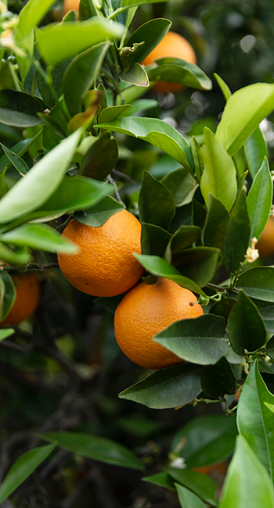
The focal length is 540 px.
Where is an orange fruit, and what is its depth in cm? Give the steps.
Pixel: (152, 320)
Opposite edges: (130, 359), (174, 282)
Size in the image = √((174 − 130)² + (359 − 282)²) = 89 px
True size ≈ 6.6 cm
Depth = focal length × true size / size in the image = 540 × 6.6 / 89 = 40.0 cm
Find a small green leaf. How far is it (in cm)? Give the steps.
Pixel: (237, 234)
Opposite edges: (232, 273), (243, 188)
Size in the image = √((243 − 232)² + (273 − 188)²) = 86 px
True size ≈ 6.3 cm
Depth = focal length × true size / size in the image = 540 × 6.3 / 86 = 39.6 cm
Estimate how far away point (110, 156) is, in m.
0.384
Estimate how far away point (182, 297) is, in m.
0.403
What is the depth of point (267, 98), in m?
0.357
